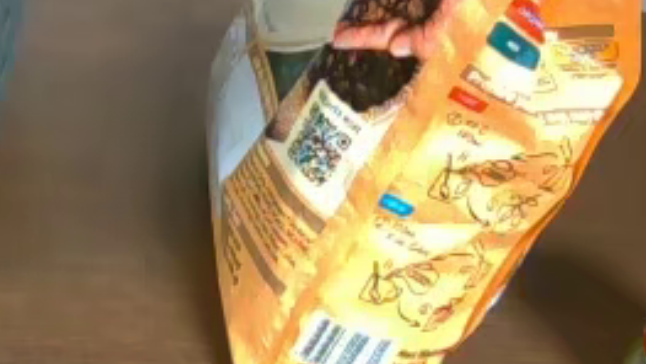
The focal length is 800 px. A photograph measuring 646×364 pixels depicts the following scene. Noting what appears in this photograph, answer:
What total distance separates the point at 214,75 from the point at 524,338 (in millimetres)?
177

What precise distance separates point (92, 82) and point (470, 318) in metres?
0.261

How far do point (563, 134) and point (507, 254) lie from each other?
0.159ft

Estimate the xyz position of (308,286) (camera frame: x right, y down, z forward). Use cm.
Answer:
(-0.5, 3.4, 25.9)

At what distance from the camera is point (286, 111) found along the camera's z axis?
26.8 cm

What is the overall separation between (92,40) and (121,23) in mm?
31

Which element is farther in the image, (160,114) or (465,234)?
(160,114)

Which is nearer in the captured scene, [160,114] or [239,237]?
[239,237]

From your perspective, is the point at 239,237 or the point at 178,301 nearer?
the point at 239,237

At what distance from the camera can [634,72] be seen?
0.799 ft

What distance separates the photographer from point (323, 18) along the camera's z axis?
300 millimetres

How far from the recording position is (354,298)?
0.259 metres

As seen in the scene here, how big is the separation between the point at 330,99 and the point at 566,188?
7.9 centimetres

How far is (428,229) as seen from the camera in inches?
9.74

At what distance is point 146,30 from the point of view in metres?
0.501

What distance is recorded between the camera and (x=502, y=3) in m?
0.216

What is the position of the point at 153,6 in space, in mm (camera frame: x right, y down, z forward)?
(-114, -117, 532)

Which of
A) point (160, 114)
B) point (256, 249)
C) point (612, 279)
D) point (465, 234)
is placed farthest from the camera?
point (160, 114)

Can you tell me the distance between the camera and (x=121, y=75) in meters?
0.452

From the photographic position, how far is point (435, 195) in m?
0.241

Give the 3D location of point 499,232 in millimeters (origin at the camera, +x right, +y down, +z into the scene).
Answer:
(55, 16, 257)

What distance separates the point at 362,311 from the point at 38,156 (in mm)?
200

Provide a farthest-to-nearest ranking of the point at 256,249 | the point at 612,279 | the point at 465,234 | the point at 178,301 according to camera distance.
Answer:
the point at 612,279 → the point at 178,301 → the point at 256,249 → the point at 465,234
